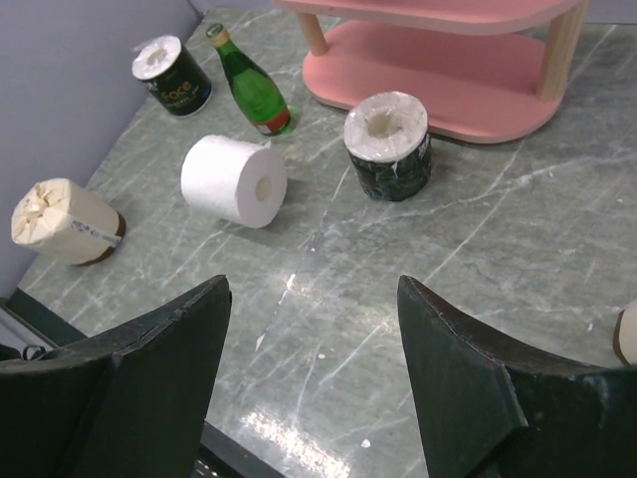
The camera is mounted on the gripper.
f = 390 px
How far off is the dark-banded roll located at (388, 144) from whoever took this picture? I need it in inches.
Around 17.4 in
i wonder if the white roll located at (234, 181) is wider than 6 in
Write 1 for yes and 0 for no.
0
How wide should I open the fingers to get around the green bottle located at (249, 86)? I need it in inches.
Around 2.1 in
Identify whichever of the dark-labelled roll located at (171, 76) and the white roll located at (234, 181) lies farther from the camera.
The dark-labelled roll
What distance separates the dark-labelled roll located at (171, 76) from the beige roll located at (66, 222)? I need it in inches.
Around 11.6 in
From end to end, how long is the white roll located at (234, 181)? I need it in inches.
Around 5.8 in
